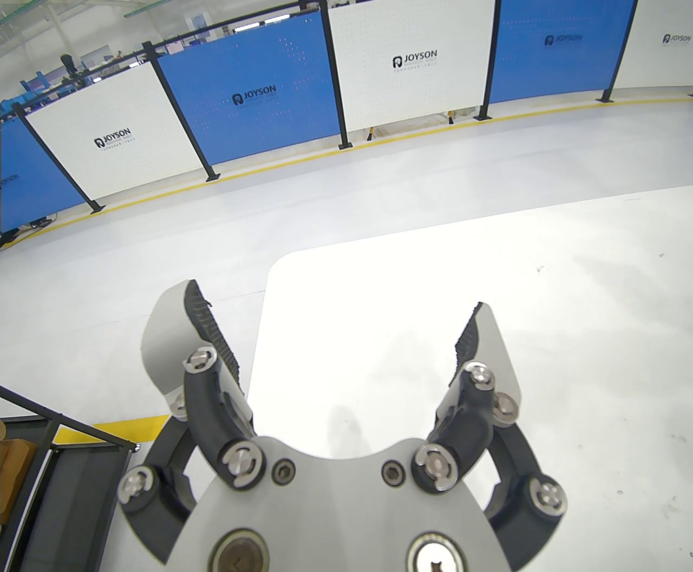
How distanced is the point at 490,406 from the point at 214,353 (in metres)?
0.089

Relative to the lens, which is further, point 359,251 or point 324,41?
point 324,41

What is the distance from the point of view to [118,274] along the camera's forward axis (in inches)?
71.93

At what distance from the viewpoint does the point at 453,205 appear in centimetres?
164.6

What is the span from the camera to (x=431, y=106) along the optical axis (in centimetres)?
249.8

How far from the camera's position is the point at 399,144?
2.458 m

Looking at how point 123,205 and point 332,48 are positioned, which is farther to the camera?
point 123,205

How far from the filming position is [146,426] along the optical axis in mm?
1055

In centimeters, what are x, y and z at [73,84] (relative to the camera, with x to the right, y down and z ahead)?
(-237.0, -187.1, 204.9)

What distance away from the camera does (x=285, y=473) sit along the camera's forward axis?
2.41 inches

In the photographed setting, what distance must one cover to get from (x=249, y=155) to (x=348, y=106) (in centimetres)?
107.9

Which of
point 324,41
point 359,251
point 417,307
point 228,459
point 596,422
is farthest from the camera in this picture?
point 324,41

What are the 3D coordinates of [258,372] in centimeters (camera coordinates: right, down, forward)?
(-9.2, 9.4, 30.3)

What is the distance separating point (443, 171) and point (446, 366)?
2.092 m

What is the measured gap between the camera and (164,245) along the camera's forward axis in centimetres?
196.9

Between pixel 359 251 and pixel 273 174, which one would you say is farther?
pixel 273 174

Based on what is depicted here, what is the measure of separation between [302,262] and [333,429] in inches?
9.99

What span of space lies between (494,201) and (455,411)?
6.253 ft

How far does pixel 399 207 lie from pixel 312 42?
162.8cm

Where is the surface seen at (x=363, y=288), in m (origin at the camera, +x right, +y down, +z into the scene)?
(0.037, -0.005, 0.364)

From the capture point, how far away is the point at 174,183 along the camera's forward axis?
274.9cm

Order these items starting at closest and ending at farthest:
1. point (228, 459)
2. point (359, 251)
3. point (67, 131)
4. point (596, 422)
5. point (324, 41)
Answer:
point (228, 459), point (596, 422), point (359, 251), point (324, 41), point (67, 131)

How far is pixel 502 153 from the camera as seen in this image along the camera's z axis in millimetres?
2017
